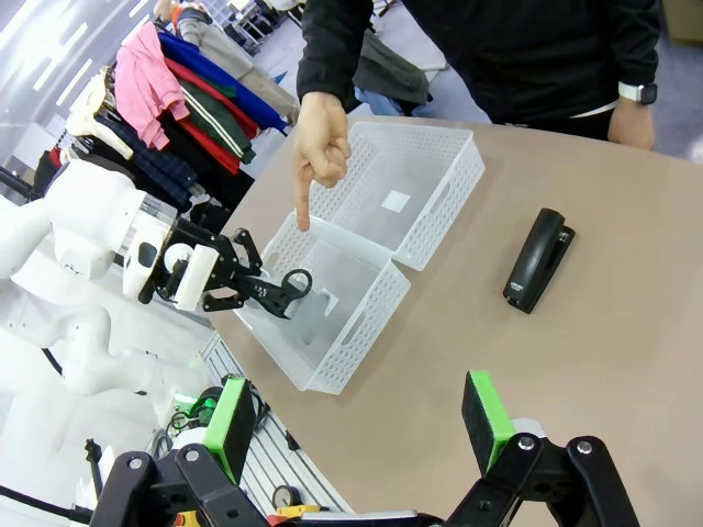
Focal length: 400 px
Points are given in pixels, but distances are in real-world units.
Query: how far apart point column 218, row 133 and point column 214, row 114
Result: 10 centimeters
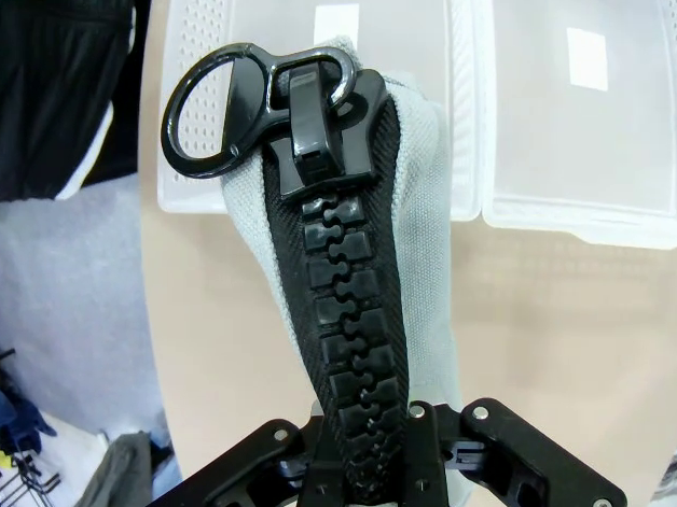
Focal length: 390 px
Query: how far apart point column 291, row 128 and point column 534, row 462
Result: 10 centimeters
